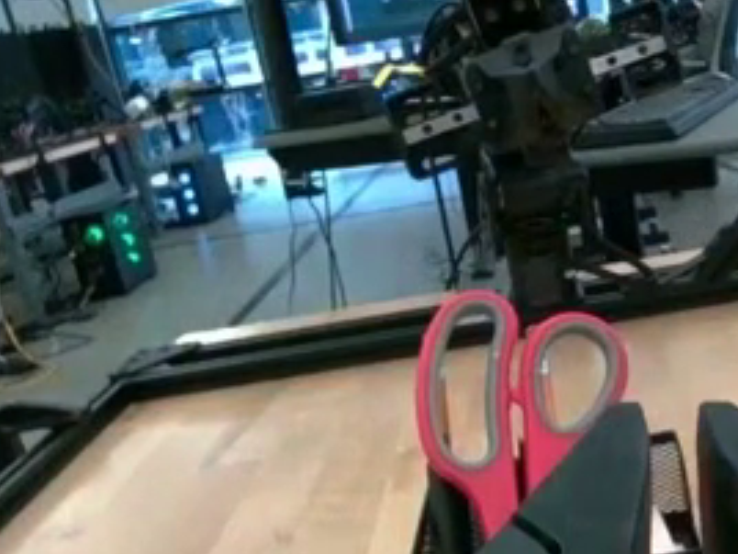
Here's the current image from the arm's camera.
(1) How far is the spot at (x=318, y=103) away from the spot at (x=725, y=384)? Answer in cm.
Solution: I'd say 101.7 centimetres.
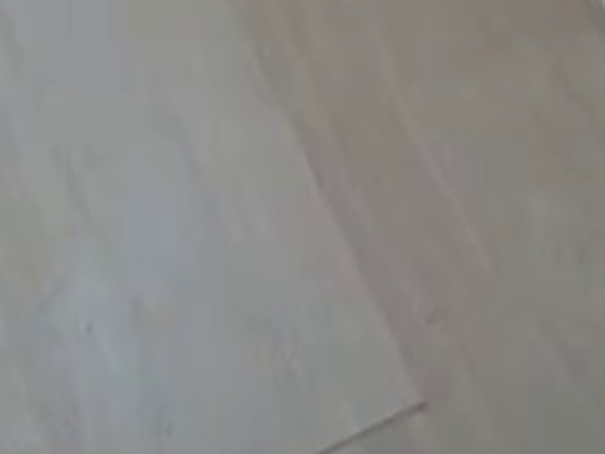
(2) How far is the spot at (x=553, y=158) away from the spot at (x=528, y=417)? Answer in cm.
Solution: I'd say 3.5 centimetres.
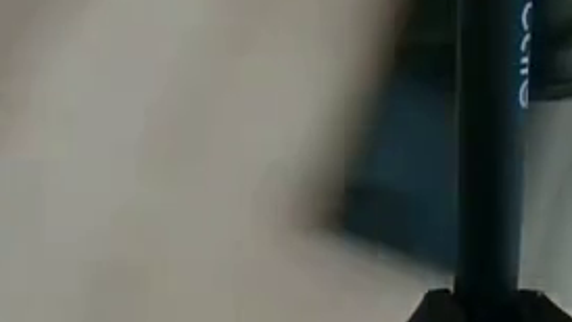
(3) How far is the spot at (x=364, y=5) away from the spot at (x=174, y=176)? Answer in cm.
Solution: I'd say 10.8 centimetres.
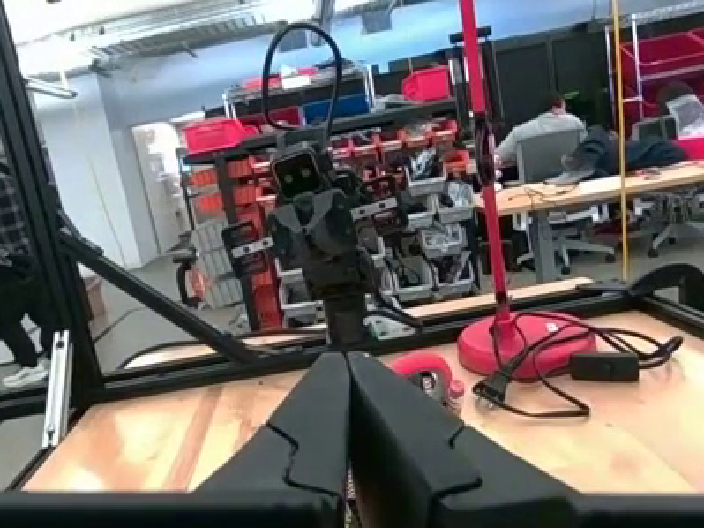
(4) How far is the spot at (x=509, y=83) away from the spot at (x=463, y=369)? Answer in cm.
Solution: I'd say 417.0 centimetres.
